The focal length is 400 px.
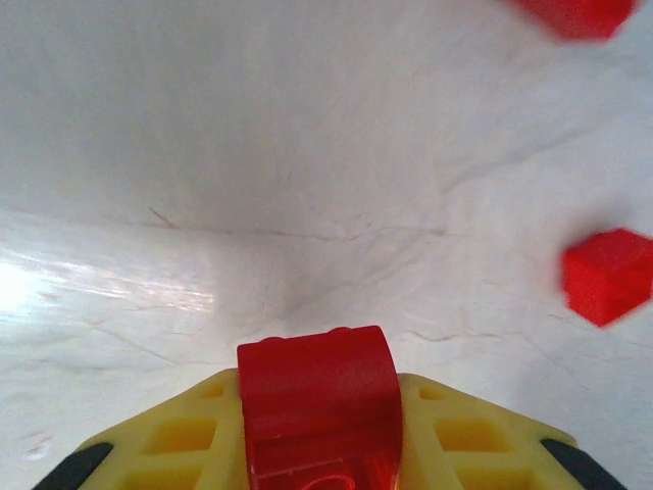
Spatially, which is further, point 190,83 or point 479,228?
point 479,228

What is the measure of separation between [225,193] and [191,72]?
34 mm

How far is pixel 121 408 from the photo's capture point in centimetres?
13.7

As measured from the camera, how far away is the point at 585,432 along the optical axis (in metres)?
0.264

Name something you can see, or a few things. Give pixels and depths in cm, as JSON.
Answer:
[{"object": "red lego", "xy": [316, 393], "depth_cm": 7.7}]

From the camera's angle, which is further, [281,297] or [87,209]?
[281,297]

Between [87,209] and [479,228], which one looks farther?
[479,228]

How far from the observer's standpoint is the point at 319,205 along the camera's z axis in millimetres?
131

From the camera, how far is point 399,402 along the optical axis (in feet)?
0.261

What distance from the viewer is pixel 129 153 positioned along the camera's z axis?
106 mm

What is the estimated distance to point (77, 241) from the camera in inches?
4.34

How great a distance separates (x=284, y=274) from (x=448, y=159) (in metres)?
0.069

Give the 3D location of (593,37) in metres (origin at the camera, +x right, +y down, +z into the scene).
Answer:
(0.083, -0.064, 0.121)

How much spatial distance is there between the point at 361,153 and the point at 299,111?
24mm

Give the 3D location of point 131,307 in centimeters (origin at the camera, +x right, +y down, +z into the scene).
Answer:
(-5.9, 1.9, 12.3)

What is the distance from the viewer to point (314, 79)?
114 millimetres

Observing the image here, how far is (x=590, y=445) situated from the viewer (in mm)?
275

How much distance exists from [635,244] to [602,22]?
3.79 inches
